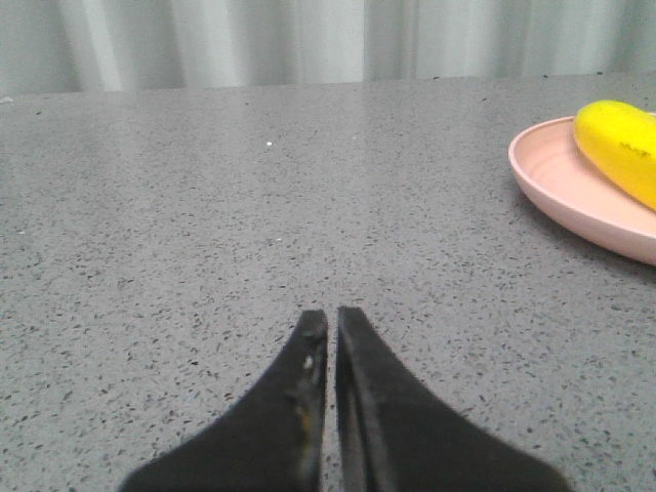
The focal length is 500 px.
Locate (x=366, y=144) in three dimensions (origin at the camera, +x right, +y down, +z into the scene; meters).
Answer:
(0.032, -0.068, 0.422)

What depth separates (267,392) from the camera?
2.99 inches

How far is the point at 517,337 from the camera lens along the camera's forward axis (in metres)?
0.208

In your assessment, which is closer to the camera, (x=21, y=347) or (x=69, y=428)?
(x=69, y=428)

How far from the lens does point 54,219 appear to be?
322 millimetres

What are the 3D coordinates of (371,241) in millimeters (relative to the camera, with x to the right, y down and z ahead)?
(24, 9, 281)

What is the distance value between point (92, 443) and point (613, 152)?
0.298 m

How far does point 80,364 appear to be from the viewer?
0.206m

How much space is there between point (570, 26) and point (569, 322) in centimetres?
48.1

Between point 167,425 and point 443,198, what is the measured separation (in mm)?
214

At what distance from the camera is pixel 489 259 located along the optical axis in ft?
0.849

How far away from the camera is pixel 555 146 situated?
347mm

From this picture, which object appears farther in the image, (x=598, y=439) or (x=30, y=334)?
(x=30, y=334)

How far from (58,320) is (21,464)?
7.7 cm

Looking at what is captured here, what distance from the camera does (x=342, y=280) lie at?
9.81 inches

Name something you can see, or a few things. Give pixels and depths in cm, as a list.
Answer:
- pink plate (559, 185): 31.7 cm
- banana (620, 149): 29.1 cm

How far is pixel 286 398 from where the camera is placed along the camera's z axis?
2.91 inches
